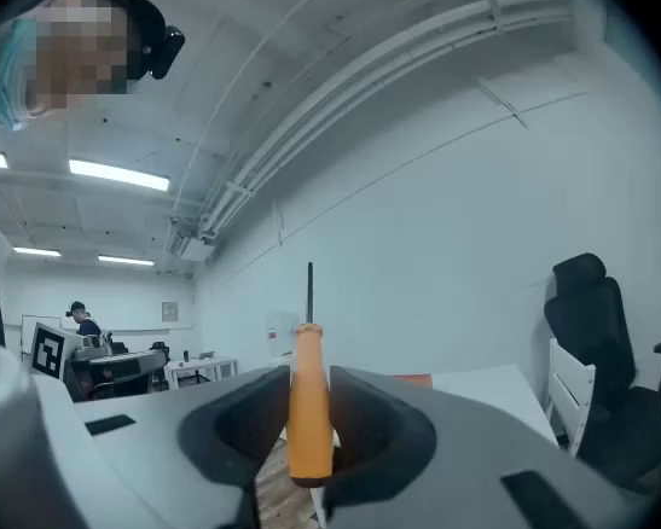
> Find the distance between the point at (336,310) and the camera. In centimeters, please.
~153.1 cm
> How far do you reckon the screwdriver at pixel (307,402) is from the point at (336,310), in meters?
~1.471 m
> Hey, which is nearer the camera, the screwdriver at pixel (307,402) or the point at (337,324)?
the screwdriver at pixel (307,402)
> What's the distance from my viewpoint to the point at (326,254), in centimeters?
~167.2 cm
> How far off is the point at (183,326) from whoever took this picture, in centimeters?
~385.1 cm
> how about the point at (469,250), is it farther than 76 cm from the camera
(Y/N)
Y
